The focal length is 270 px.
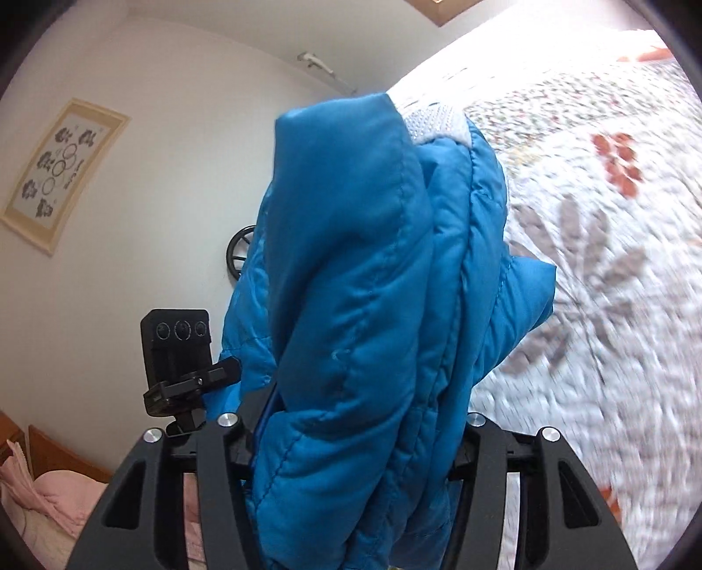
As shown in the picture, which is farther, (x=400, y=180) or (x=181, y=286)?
(x=181, y=286)

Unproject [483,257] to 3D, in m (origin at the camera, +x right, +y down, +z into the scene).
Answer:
(0.041, -0.013, 0.076)

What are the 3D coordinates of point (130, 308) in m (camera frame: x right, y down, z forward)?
(-1.088, 0.050, 1.006)

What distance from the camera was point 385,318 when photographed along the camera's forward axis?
65 millimetres

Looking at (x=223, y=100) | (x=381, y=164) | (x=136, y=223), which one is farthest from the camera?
(x=223, y=100)

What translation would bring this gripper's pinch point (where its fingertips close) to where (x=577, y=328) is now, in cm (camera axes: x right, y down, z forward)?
(17.1, -1.4, 2.2)

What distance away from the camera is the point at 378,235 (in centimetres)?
6.4

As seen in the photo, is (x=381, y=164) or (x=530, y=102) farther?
(x=530, y=102)

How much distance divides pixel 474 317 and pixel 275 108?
6.137 ft

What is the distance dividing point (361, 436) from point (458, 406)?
33 millimetres

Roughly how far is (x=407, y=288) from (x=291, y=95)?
6.508ft

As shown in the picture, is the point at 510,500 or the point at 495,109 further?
the point at 495,109

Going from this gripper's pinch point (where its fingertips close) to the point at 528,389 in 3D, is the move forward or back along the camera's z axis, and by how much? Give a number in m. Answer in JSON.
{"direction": "forward", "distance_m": 0.040}

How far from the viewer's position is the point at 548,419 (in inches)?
5.67

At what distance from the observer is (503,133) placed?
0.924 ft

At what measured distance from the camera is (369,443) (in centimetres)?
6.6

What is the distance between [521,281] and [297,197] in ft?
0.32

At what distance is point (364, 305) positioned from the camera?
6.5 centimetres

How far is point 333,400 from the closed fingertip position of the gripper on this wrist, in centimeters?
6.3

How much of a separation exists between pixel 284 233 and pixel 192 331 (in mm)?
234

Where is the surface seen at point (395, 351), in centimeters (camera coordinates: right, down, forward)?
(1.1, 1.3, 6.6)

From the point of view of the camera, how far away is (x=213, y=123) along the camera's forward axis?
3.901ft

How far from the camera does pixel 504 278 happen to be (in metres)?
0.10

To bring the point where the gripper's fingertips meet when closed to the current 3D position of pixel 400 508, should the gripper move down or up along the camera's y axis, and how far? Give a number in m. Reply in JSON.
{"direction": "down", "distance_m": 0.035}

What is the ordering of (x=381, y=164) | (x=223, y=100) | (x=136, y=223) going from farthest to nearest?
(x=223, y=100) → (x=136, y=223) → (x=381, y=164)

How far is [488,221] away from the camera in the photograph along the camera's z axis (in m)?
0.08

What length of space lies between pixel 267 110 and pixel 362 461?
6.130 feet
